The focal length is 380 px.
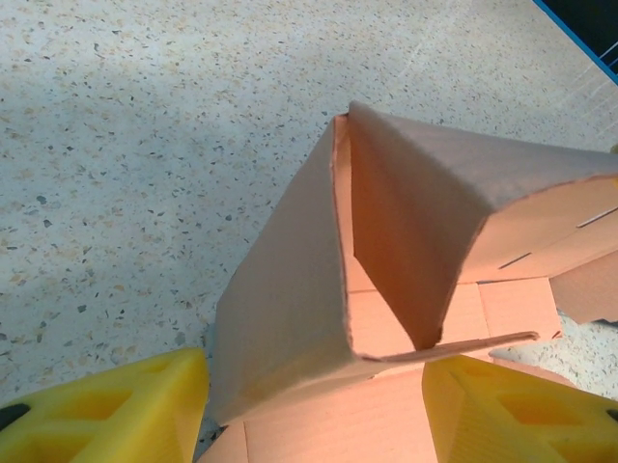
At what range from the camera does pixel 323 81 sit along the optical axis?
0.27 meters

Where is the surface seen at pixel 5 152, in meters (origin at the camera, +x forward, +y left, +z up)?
(0.162, 0.132, 0.034)

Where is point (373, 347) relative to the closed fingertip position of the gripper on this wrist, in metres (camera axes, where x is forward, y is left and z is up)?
(0.063, -0.025, -0.014)

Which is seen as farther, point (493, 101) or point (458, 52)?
point (458, 52)

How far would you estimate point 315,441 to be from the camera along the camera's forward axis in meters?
0.15

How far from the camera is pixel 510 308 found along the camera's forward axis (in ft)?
0.61

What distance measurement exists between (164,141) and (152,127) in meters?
0.01

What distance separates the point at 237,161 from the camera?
0.680ft

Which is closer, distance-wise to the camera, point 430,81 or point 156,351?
point 156,351

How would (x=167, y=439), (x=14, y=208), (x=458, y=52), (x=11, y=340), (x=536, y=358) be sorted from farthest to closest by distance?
1. (x=458, y=52)
2. (x=536, y=358)
3. (x=14, y=208)
4. (x=11, y=340)
5. (x=167, y=439)

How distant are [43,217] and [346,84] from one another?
21.2cm

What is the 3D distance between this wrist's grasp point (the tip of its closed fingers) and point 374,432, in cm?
8.5

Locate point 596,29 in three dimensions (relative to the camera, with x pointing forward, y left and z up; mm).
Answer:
(564, -435, 305)

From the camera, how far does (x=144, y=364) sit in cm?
8.1

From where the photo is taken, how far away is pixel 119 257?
0.523 ft

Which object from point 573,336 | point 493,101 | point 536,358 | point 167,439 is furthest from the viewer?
point 493,101

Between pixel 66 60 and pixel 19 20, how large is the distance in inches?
1.29

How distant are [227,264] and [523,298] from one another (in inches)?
5.86

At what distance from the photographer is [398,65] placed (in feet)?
1.05

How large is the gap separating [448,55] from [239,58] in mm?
224

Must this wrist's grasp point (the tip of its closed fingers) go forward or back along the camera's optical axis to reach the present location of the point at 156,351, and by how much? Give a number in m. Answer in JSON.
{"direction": "forward", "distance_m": 0.055}

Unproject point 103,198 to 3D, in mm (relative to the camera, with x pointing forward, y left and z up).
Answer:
(169, 93, 15)

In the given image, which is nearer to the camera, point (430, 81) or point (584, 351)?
point (584, 351)

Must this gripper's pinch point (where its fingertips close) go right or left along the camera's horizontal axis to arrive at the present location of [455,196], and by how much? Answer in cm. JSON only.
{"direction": "right", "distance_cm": 2.2}

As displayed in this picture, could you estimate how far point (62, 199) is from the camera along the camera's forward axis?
0.16 metres

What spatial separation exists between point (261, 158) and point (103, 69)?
0.321ft

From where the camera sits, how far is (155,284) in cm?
16.0
